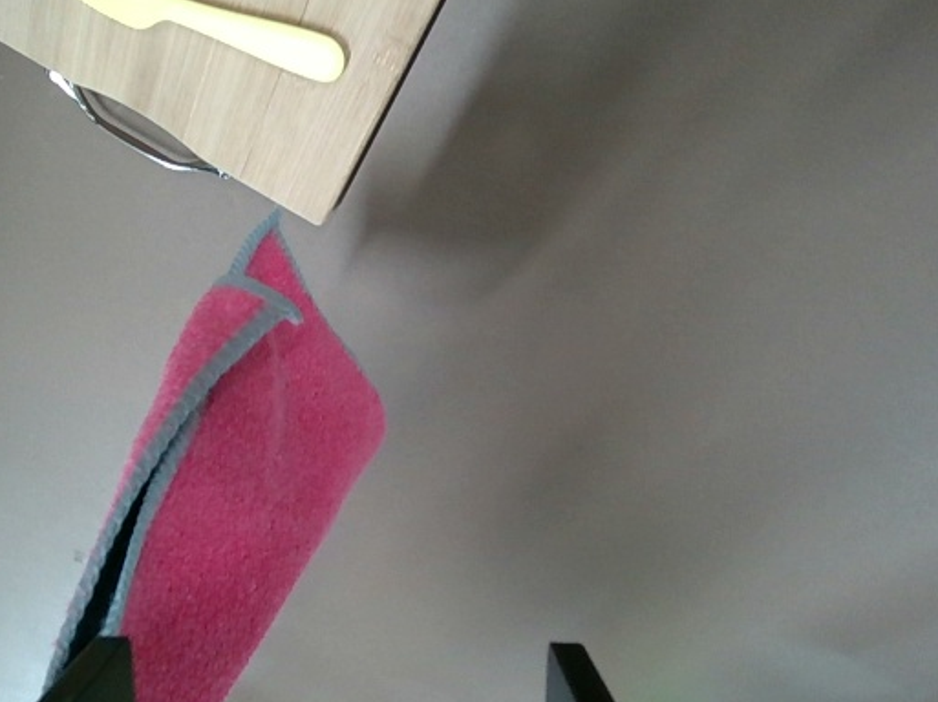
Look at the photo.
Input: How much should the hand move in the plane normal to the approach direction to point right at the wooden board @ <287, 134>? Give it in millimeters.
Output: The in-plane displacement from the gripper axis to the wooden board @ <287, 134> amounts to 43 mm to the left and 176 mm up.
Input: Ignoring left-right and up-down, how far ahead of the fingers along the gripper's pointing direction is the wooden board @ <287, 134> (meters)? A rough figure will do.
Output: The wooden board @ <287, 134> is 0.24 m ahead.
